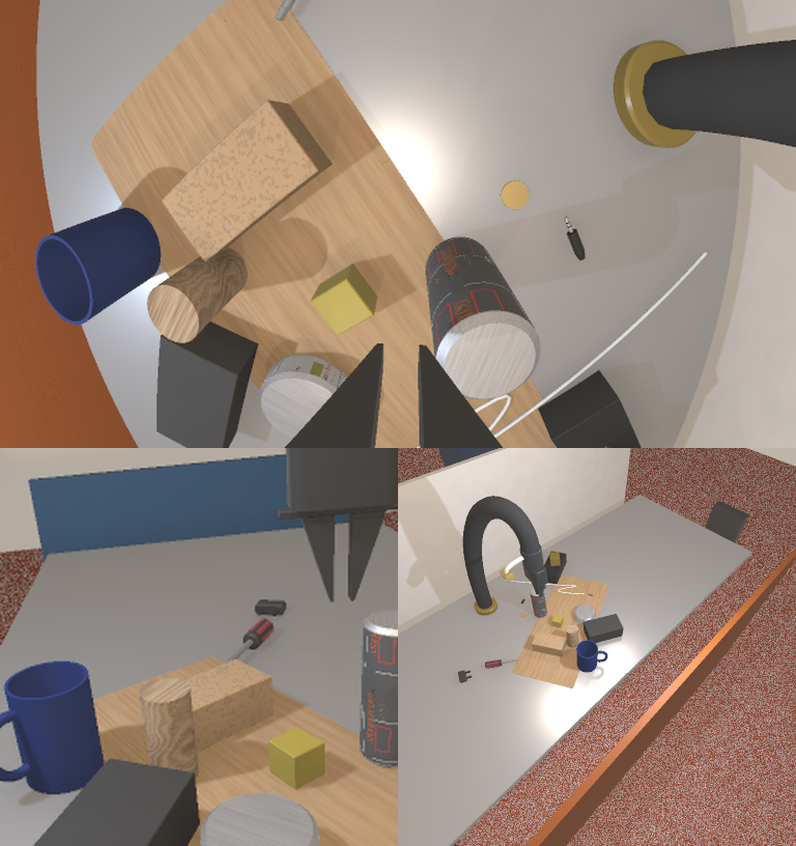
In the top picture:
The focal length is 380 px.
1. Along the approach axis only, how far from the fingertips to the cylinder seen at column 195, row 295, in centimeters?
The cylinder seen at column 195, row 295 is 7.0 cm ahead.
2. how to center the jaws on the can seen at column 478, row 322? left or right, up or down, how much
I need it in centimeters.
You'd go 3.5 cm to the right and 0.8 cm up.
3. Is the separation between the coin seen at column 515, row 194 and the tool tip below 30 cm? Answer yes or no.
Yes.
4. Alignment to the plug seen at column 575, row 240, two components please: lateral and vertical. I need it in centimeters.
13.8 cm to the right and 1.1 cm up should do it.
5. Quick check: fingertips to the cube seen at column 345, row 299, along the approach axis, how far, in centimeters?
Around 11.5 cm forward.
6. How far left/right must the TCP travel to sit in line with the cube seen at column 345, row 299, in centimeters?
Roughly 4.3 cm to the left.
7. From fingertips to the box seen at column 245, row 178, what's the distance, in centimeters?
Around 16.0 cm, I'd say.
